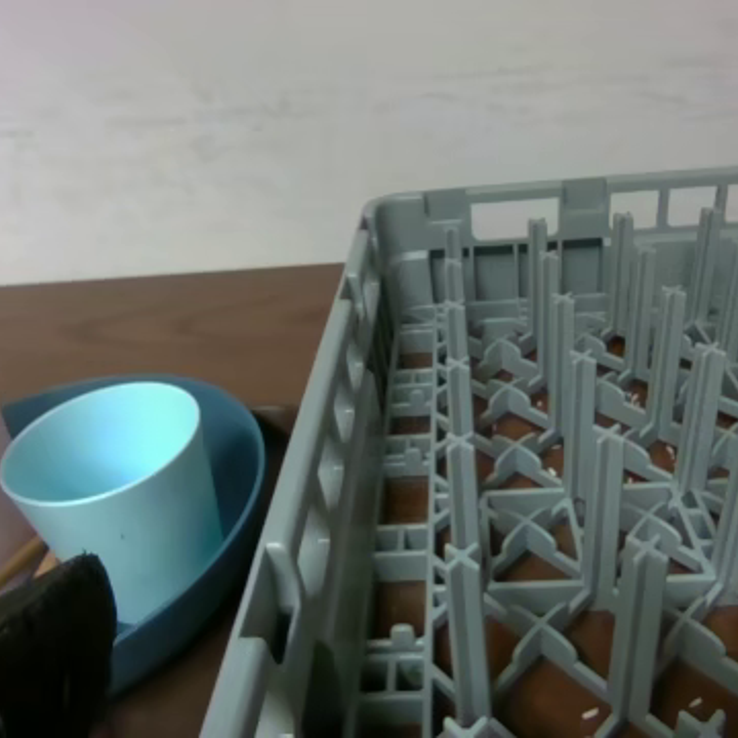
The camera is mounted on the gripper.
**What's the sideways correction so the jaws line up with the cup at pixel (x=78, y=480)?**
15.3 cm to the left

**how far forward must the claw go to be level with the cup at pixel (x=78, y=480)**
around 16.9 cm

